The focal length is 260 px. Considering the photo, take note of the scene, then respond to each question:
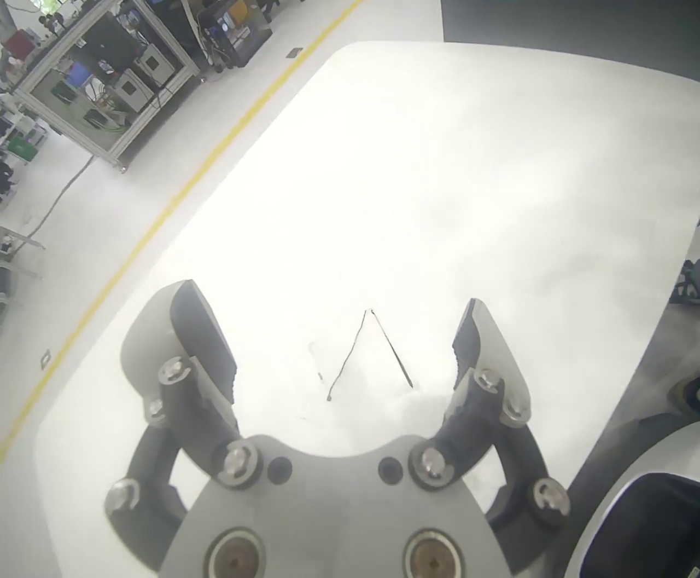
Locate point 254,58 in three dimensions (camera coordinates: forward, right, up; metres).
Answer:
(2.328, -0.808, 2.177)

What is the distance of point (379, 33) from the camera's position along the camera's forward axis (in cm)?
174.1

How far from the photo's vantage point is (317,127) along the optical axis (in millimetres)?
436

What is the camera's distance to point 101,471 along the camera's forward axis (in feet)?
1.14

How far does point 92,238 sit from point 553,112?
3.13 metres

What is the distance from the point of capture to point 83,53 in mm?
2034

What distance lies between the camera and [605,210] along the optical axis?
232 mm

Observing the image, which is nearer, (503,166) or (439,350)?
(439,350)

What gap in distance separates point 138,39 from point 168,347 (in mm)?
3447

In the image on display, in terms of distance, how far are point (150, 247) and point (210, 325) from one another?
7.073ft

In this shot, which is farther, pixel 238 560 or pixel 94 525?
pixel 94 525

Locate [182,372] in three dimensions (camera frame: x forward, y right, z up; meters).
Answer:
(0.076, -0.047, -0.024)

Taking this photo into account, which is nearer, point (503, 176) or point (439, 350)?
point (439, 350)

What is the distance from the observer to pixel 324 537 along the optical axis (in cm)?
4.7

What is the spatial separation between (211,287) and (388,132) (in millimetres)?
348

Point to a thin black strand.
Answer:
[350,356]

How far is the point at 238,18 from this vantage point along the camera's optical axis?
7.089 ft

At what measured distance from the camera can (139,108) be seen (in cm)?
228.9
